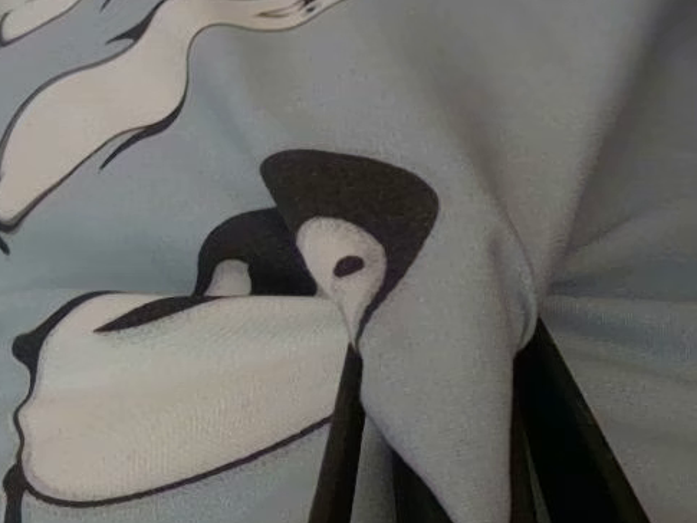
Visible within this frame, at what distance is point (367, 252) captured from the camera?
140 millimetres

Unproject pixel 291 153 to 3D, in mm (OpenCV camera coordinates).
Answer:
(-10, -19, 166)

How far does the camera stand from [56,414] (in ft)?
0.538

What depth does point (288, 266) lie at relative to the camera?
163 mm

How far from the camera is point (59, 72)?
0.253 m

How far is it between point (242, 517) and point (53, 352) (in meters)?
0.063

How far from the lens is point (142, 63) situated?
9.10 inches

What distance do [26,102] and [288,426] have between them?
0.151m

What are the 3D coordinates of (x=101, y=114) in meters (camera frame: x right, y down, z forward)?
(-0.059, -0.034, 0.228)

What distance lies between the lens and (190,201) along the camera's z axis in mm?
188

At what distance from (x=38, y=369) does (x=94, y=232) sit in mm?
37

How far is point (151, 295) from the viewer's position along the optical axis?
17.2 centimetres

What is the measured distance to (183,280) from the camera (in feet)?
0.586

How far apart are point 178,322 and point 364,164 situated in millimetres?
42

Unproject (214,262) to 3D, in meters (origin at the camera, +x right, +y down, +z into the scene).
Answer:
(-0.025, 0.001, 0.175)

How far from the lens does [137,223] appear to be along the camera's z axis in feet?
0.638

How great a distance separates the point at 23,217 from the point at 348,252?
10.9 centimetres
